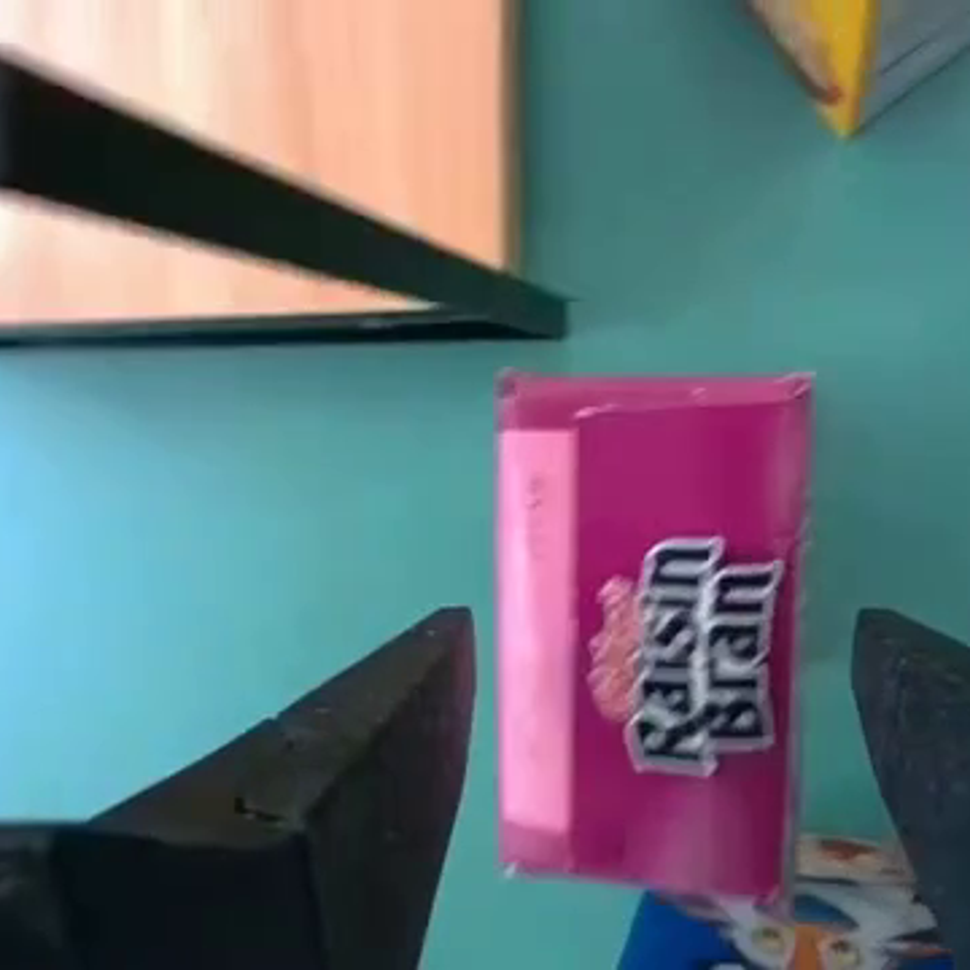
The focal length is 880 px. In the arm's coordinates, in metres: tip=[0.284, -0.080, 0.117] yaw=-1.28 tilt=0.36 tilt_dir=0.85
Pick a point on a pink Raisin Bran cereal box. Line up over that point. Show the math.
Pink Raisin Bran cereal box: pixel (656, 626)
Spot straight below the gripper: (668, 646)
Error right in the picture ≈ -0.001 m
Error up in the picture ≈ 0.002 m
Picture right, in the arm's axes = (cos(yaw), sin(yaw)) = (cos(-1.28), sin(-1.28)) = (0.287, -0.958)
Picture up, in the arm's axes = (-sin(yaw), cos(yaw)) = (0.958, 0.287)
Move = error right × picture right + error up × picture up = -0.001 × (0.287, -0.958) + 0.002 × (0.958, 0.287) = (0.002, 0.002) m
Goal = tip + move = (0.284, -0.080) + (0.002, 0.002) = (0.286, -0.078) m
Distance to move = √(0.002² + 0.002²) = 0.003 m
Already lined up (within 0.02 m)? 0.003 < 0.02, so yes
